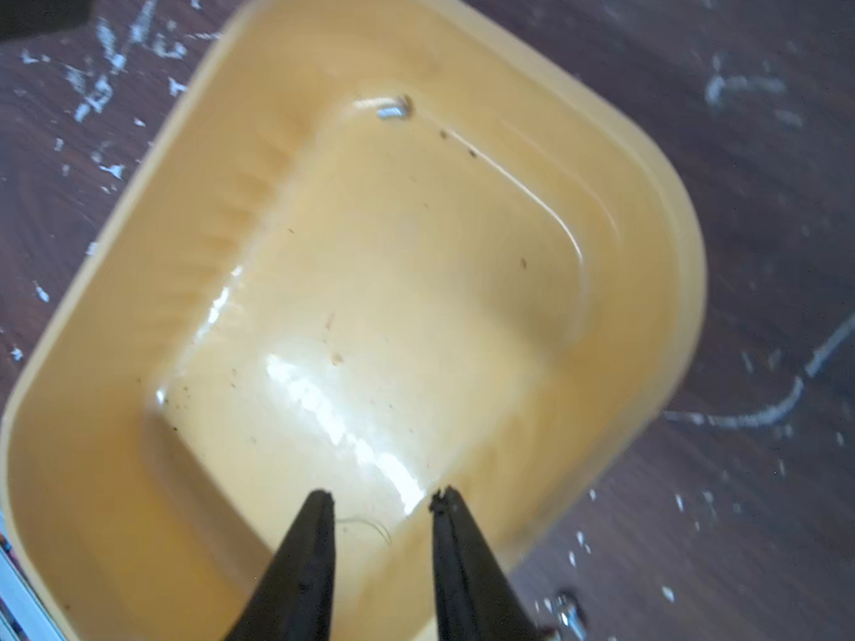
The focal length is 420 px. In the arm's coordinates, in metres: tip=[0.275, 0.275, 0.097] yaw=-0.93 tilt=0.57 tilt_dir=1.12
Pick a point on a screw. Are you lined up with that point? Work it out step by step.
Screw: at (567, 606)
Where the gripper would land: (437, 416)
Error right in the picture ≈ 0.051 m
Error up in the picture ≈ -0.067 m
Picture right, in the arm's axes = (cos(yaw), sin(yaw)) = (cos(-0.93), sin(-0.93)) = (0.598, -0.802)
Picture up, in the arm's axes = (-sin(yaw), cos(yaw)) = (0.802, 0.598)
Move = error right × picture right + error up × picture up = 0.051 × (0.598, -0.802) + (-0.067) × (0.802, 0.598) = (-0.023, -0.081) m
Goal = tip + move = (0.275, 0.275) + (-0.023, -0.081) = (0.252, 0.194) m
Length of the move = √((-0.023)² + (-0.081)²) = 0.084 m
Lined up (within 0.02 m)? 0.084 ≥ 0.02, so no
